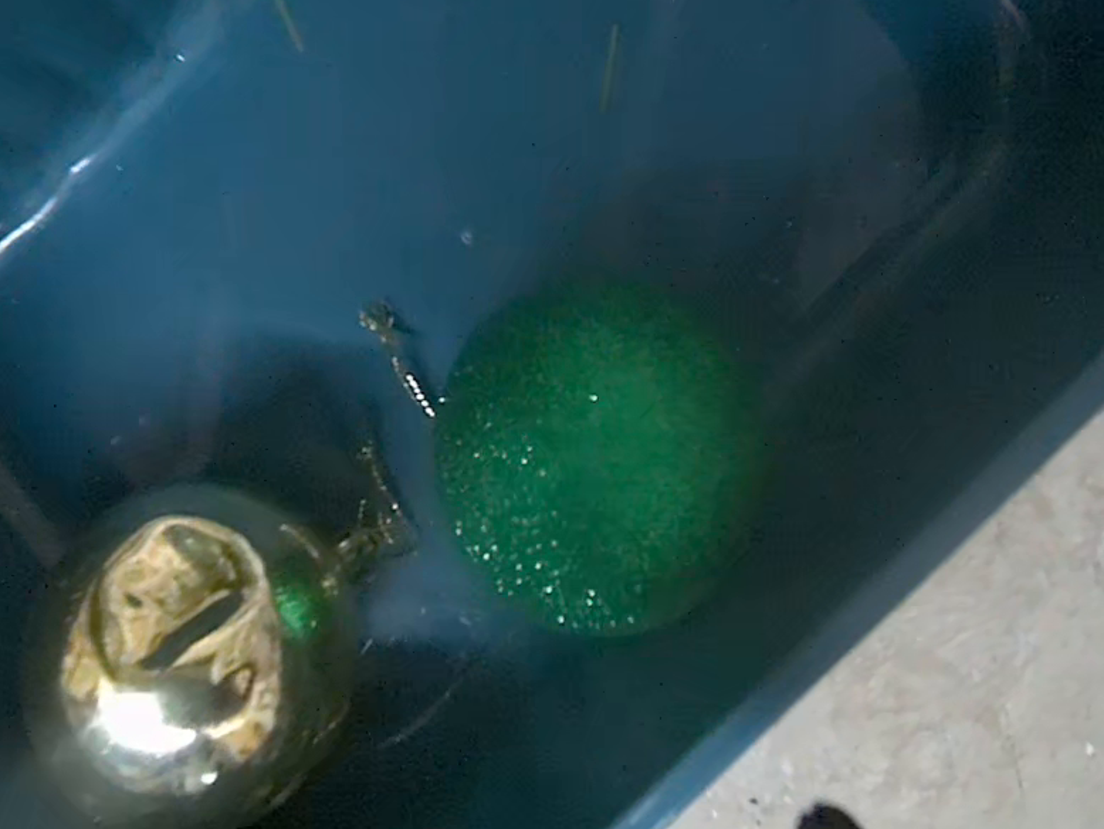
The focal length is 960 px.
If a person has spotted the gold ornament at x=189, y=657, is looking rightward in the picture the right advice for finding the green ornament at x=598, y=459?
A. no
B. yes
Answer: B. yes
Turned a quarter turn clockwise, would the gold ornament at x=189, y=657 sit above the green ornament at x=598, y=459 in the picture?
A. no
B. yes
Answer: B. yes
